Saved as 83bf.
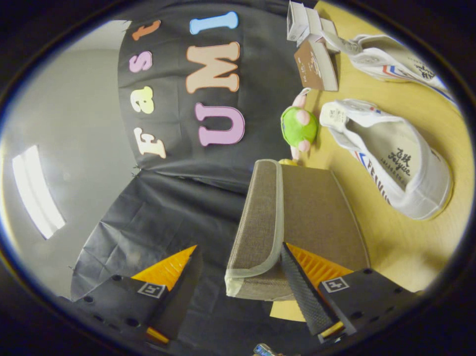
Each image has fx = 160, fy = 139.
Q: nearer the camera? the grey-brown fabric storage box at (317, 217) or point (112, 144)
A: the grey-brown fabric storage box at (317, 217)
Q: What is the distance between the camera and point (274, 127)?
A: 873 millimeters
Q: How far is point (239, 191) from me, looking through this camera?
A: 1201 millimeters
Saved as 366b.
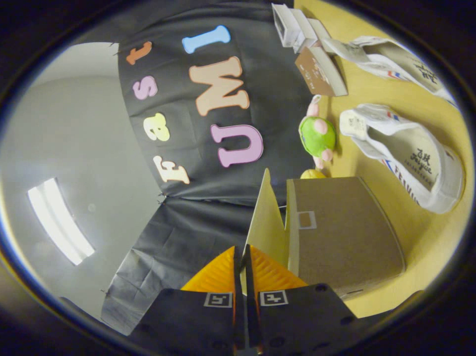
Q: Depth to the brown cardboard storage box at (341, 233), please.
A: 169 millimeters
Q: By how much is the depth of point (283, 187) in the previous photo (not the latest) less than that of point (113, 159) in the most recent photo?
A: 913 millimeters
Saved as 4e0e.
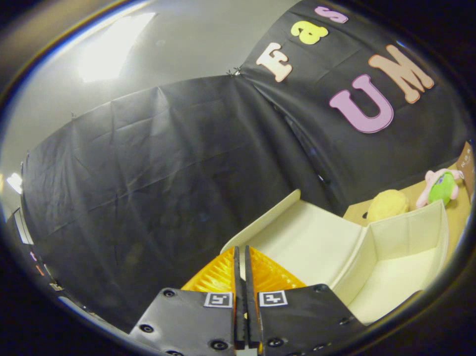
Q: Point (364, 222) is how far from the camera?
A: 527 millimeters
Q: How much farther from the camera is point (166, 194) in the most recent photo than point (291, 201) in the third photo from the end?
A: 460 millimeters
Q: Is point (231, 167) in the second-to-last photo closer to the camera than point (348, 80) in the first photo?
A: no
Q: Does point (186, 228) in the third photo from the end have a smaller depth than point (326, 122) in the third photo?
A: no
